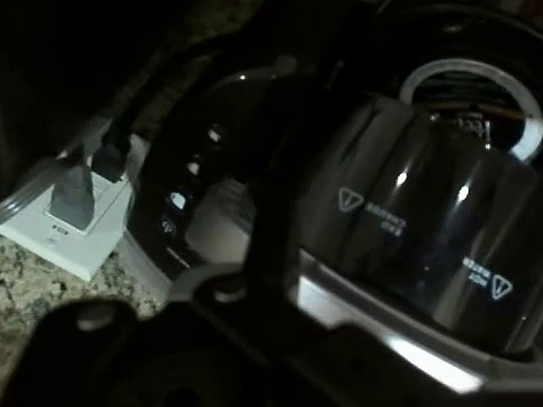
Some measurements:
What's the z-distance of the lid located at (x=423, y=225) from the camera?
A. 134.7 centimetres B. 39.5 centimetres C. 72.9 centimetres D. 21.4 centimetres
-> D
At what distance from the camera does the white-ringed pod located at (x=471, y=108) appear?
A. 2.6 centimetres B. 25.3 centimetres C. 5.6 centimetres D. 11.9 centimetres
-> B
What's the z-distance of the point at (x=231, y=236) from the camera?
A. 21.8 centimetres B. 11.2 centimetres C. 5.8 centimetres D. 3.0 centimetres
-> A
Which one is farther, camera-wise: the point at (x=150, y=367) or the point at (x=16, y=116)?
A. the point at (x=150, y=367) B. the point at (x=16, y=116)
-> B
